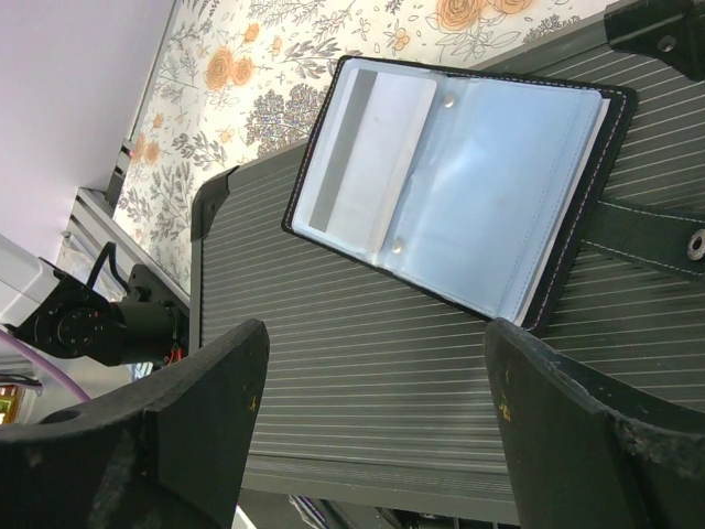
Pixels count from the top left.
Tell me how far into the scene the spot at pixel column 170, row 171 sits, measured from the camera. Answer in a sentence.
The photo places the spot at pixel column 170, row 171 at a depth of 55.3 centimetres.
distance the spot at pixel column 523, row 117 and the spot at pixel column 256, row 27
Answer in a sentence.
Measured in 3D, the distance from the spot at pixel column 523, row 117 to the spot at pixel column 256, row 27 is 37.5 centimetres.
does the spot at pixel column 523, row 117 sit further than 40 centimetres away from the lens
No
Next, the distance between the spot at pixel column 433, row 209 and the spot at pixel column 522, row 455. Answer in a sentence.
As the crow flies, the spot at pixel column 433, row 209 to the spot at pixel column 522, row 455 is 12.6 centimetres.
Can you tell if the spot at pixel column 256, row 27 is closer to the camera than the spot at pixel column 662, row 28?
No
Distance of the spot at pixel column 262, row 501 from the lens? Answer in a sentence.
The spot at pixel column 262, row 501 is at a depth of 41.6 centimetres.
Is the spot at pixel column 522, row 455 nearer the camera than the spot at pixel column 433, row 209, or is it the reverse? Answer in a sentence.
Of the spot at pixel column 433, row 209 and the spot at pixel column 522, row 455, the one nearer the lens is the spot at pixel column 522, row 455.
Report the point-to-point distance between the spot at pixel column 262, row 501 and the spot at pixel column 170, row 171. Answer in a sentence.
The spot at pixel column 262, row 501 and the spot at pixel column 170, row 171 are 36.5 centimetres apart.
